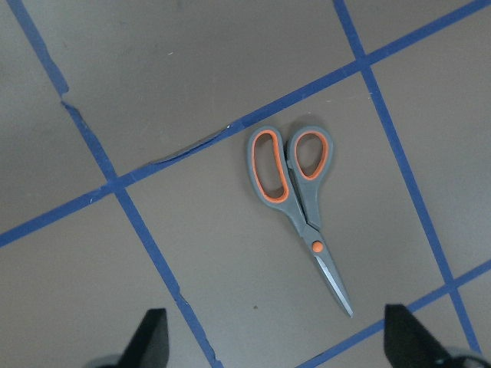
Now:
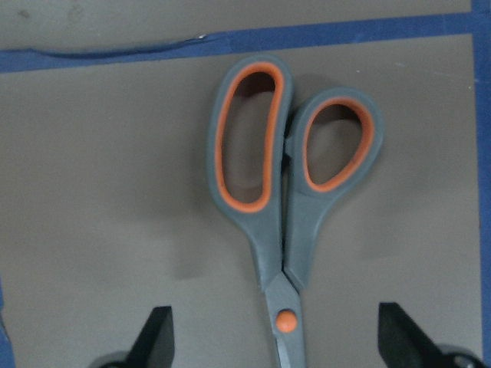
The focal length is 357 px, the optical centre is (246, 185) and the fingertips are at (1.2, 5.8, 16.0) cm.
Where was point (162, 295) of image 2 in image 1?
[253, 255]
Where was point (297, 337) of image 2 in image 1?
[325, 252]
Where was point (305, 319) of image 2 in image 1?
[326, 242]
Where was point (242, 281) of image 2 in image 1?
[289, 235]
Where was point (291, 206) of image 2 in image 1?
[300, 191]
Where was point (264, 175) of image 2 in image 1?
[282, 181]
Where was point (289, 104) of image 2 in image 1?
[282, 143]
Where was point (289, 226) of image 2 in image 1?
[303, 201]
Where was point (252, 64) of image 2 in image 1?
[258, 132]
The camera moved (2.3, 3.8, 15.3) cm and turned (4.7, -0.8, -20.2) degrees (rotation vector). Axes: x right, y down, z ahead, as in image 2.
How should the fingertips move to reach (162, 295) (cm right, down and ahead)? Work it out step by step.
Match in image 1: (253, 255)
Lens distortion: small
With the camera's turn undone = (253, 255) rotated by (-4.7, 0.8, 20.2) degrees = (228, 284)
Shift in x = 228 − 162 = 66 px
Pixels from centre = 228 − 246 = -18 px
Depth = (focal length × move right − pixels from centre × move ahead) / shift = (357 × 2.3 − (-18) × 15.3) / 66 = (821.1 − (-275.4)) / 66 = 1096.5 / 66 = 16.6 cm
Right of the camera = (x − centre x) × depth / focal length = (162 − 246) × 16.6 / 357 = -3.9 cm
Down from the camera = (y − centre y) × depth / focal length = (295 − 185) × 16.6 / 357 = 5.1 cm
From the fingertips = (right, down, depth) − fingertips = (-3.9, 5.1, 16.6) − (1.2, 5.8, 16.0) = (-5.1, -0.7, 0.6) cm
Between the fingers? no
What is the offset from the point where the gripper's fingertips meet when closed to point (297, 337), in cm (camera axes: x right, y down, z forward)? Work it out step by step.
Match in image 1: (325, 252)
Lens distortion: small
With the camera's turn undone = (325, 252) rotated by (-4.7, 0.8, 20.2) degrees = (298, 307)
Shift in y = 307 − 337 = -30 px
Pixels from centre = 307 − 185 = 122 px
Depth = (focal length × move down − pixels from centre × move ahead) / shift = (357 × 3.8 − 122 × 15.3) / (-30) = (1356.6 − 1866.6) / (-30) = -510 / (-30) = 17.0 cm
Right of the camera = (x − centre x) × depth / focal length = (297 − 246) × 17.0 / 357 = 2.4 cm
Down from the camera = (y − centre y) × depth / focal length = (337 − 185) × 17.0 / 357 = 7.2 cm
From the fingertips = (right, down, depth) − fingertips = (2.4, 7.2, 17.0) − (1.2, 5.8, 16.0) = (1.2, 1.4, 1.0) cm
Between the fingers? maybe
